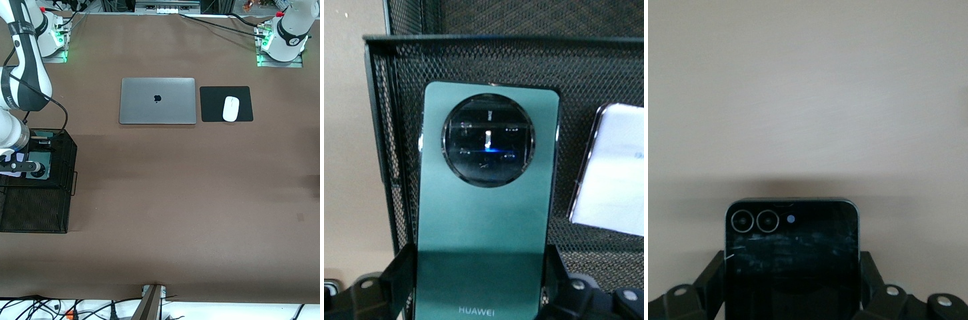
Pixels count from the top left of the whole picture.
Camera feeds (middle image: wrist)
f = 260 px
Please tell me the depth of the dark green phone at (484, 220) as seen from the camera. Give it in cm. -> The dark green phone at (484, 220) sits about 13.7cm away.
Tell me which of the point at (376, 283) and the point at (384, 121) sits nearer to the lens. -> Looks like the point at (376, 283).
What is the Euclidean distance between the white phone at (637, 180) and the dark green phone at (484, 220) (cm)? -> 10.4cm
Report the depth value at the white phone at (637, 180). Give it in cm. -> Roughly 16.1cm from the viewpoint.
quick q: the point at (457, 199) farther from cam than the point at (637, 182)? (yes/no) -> No.
